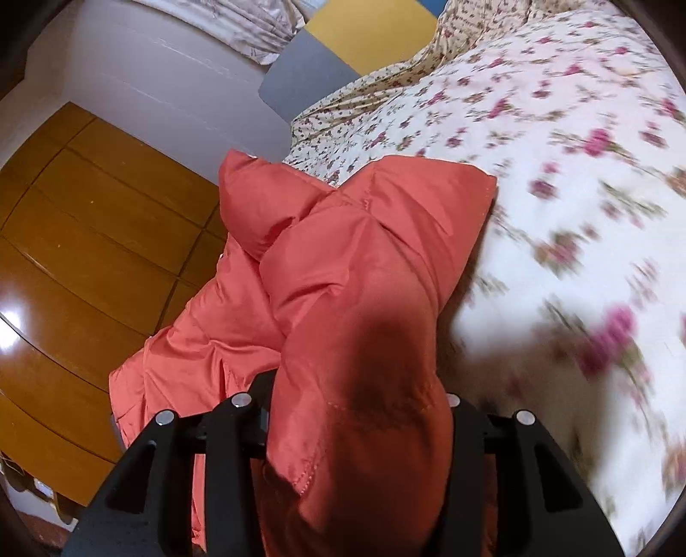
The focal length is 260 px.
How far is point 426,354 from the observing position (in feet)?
0.283

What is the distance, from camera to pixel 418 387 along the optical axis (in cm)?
7.7

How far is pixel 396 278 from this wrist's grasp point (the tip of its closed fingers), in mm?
53

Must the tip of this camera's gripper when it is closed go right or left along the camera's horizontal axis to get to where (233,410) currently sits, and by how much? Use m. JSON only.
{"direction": "left", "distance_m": 0.037}

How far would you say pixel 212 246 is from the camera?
5.242ft

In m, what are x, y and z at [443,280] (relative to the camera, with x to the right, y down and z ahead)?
(0.045, -0.003, 0.113)

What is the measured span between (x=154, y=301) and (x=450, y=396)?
1607mm

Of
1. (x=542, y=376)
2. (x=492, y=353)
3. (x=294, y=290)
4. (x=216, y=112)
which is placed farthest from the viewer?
(x=216, y=112)

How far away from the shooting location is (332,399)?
2.83 inches

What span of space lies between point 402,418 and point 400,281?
0.051 m

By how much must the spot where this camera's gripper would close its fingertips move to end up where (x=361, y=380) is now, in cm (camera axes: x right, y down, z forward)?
(0.4, -0.9, -5.3)

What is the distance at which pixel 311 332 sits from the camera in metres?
0.093

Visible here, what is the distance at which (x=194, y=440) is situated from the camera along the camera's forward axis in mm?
65

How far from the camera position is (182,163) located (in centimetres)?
158.2

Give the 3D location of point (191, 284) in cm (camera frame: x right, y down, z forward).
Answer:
(-92.8, -2.0, 142.6)

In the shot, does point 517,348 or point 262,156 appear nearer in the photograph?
point 517,348

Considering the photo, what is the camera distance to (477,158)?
155 mm

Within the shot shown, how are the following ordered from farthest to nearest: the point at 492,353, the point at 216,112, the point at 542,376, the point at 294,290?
1. the point at 216,112
2. the point at 294,290
3. the point at 492,353
4. the point at 542,376

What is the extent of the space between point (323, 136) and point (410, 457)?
3.560ft

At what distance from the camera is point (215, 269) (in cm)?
156.7

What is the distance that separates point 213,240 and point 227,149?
63.2 centimetres

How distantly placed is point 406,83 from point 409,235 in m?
0.872

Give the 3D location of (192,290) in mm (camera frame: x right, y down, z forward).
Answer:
(-912, 14, 1424)

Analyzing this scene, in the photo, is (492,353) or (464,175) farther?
(464,175)

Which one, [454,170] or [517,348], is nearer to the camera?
[517,348]

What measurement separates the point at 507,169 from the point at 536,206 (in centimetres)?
4.1

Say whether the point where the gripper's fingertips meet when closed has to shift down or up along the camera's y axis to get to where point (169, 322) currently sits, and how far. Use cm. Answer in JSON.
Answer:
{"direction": "down", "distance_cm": 16.0}
